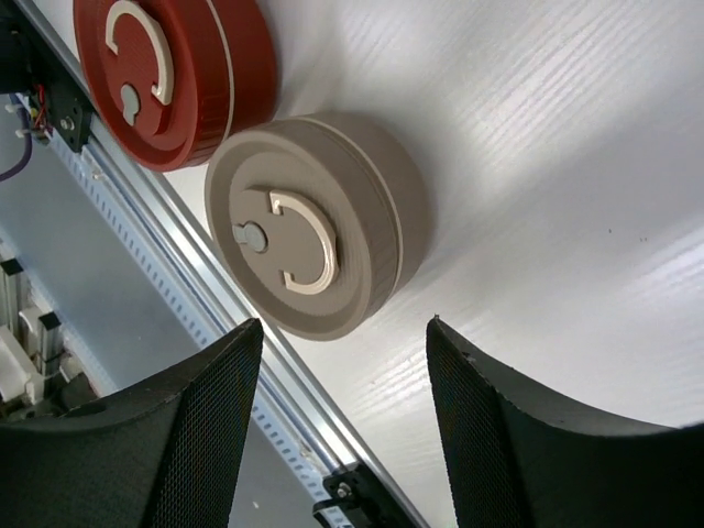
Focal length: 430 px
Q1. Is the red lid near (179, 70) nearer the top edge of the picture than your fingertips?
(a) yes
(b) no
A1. a

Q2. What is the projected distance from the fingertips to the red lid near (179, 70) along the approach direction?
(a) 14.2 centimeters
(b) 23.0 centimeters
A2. a

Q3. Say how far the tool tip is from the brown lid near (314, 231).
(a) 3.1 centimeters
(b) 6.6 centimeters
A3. b

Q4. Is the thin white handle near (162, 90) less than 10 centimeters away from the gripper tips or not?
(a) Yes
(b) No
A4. b

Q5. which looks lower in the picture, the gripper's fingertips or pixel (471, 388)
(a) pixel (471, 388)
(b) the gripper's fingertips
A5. a

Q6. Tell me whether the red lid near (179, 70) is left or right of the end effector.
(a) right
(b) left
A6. b

